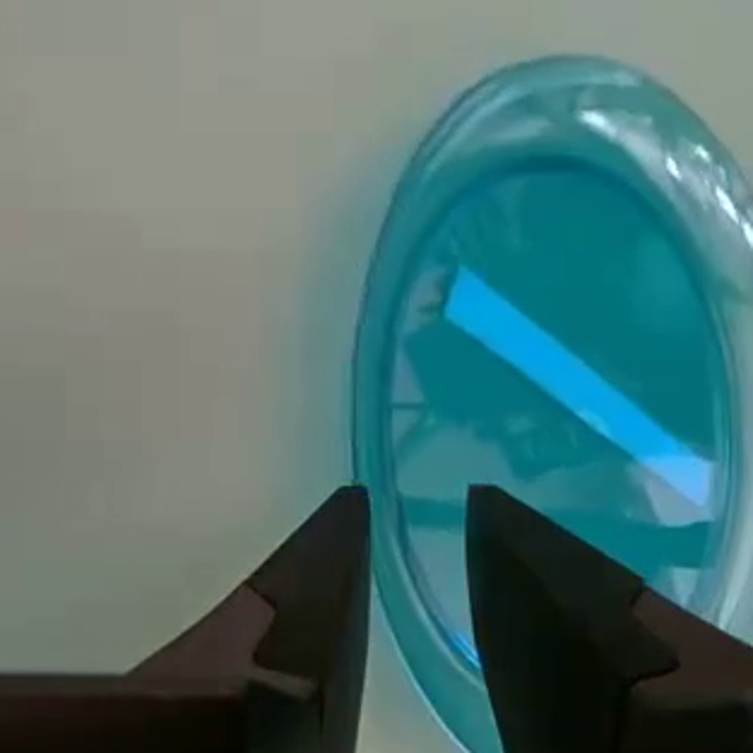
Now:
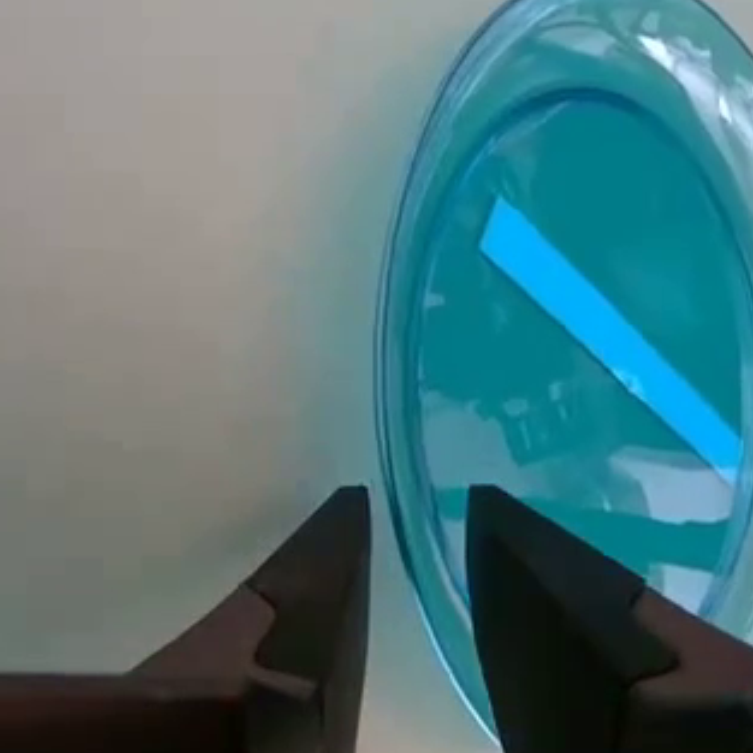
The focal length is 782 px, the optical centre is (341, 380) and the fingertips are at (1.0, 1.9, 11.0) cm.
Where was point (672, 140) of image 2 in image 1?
[632, 197]
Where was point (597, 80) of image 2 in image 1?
[551, 150]
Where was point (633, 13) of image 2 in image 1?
[581, 93]
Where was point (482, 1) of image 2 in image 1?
[442, 94]
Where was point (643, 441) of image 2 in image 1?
[626, 466]
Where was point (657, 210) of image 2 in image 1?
[614, 259]
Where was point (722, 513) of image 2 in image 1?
[689, 533]
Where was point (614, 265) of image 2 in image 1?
[576, 316]
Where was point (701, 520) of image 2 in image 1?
[667, 542]
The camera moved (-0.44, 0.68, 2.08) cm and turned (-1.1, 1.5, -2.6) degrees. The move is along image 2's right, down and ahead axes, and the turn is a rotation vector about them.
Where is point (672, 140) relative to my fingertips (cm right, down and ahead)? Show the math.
Match in image 1: (632, 197)
Lens distortion: small
Corrected for the turn = (632, 197) rotated by (1.1, -1.5, 2.6) degrees = (618, 196)
Disparity in y = 196 - 140 = 56 px
Pixels from centre = 196 - 380 = -184 px
Depth = (focal length × move down - pixels from centre × move ahead) / disparity = (782 × 0.68 - (-184) × 2.08) / 56 = (531.76 - (-382.72)) / 56 = 914.48 / 56 = 16.3 cm
Right of the camera = (x - centre x) × depth / focal length = (672 - 341) × 16.3 / 782 = 6.9 cm
Down from the camera = (y - centre y) × depth / focal length = (140 - 380) × 16.3 / 782 = -5.0 cm
From the fingertips = (right, down, depth) - fingertips = (6.9, -5.0, 16.3) - (1.0, 1.9, 11.0) = (5.9, -6.9, 5.3) cm
Would closing now pinch that exact spot? no
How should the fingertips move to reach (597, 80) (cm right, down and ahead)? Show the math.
Match in image 1: (551, 150)
Lens distortion: small
Corrected for the turn = (551, 150) rotated by (1.1, -1.5, 2.6) degrees = (541, 145)
Disparity in y = 145 - 80 = 65 px
Pixels from centre = 145 - 380 = -235 px
Depth = (focal length × move down - pixels from centre × move ahead) / disparity = (782 × 0.68 - (-235) × 2.08) / 65 = (531.76 - (-488.8)) / 65 = 1020.56 / 65 = 15.7 cm
Right of the camera = (x - centre x) × depth / focal length = (597 - 341) × 15.7 / 782 = 5.1 cm
Down from the camera = (y - centre y) × depth / focal length = (80 - 380) × 15.7 / 782 = -6.0 cm
From the fingertips = (right, down, depth) - fingertips = (5.1, -6.0, 15.7) - (1.0, 1.9, 11.0) = (4.1, -7.9, 4.7) cm
Would closing now pinch that exact spot? no
